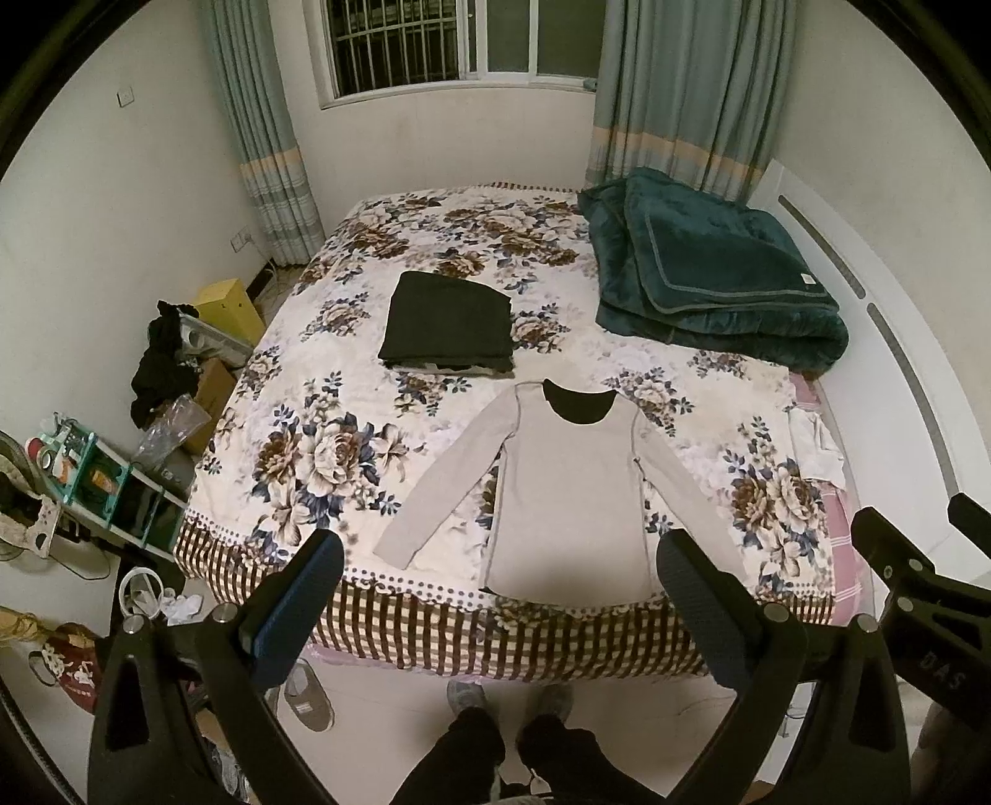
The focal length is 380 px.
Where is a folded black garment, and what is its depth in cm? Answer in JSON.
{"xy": [448, 327], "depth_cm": 80.1}
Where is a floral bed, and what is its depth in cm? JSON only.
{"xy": [323, 452], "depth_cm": 77.2}
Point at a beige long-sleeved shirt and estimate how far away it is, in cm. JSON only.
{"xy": [567, 490], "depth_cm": 71.1}
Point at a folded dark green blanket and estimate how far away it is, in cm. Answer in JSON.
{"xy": [713, 279], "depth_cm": 75.2}
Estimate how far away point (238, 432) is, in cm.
81.4
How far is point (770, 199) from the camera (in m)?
1.069
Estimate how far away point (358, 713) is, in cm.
82.1
